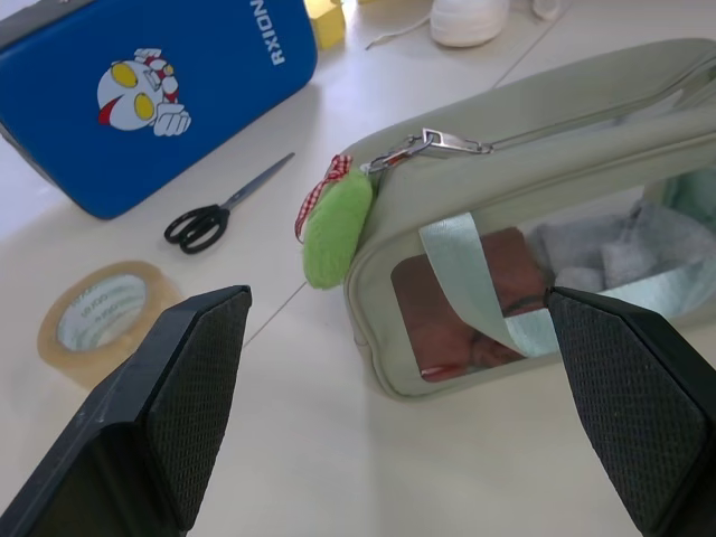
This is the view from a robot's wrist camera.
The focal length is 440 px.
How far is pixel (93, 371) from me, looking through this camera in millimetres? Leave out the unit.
318
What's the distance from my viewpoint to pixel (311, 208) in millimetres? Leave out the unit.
215
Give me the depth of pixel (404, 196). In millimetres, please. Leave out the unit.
197
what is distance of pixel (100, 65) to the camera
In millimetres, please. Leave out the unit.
414
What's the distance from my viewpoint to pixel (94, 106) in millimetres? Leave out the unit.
425
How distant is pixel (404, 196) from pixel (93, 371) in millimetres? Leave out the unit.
267
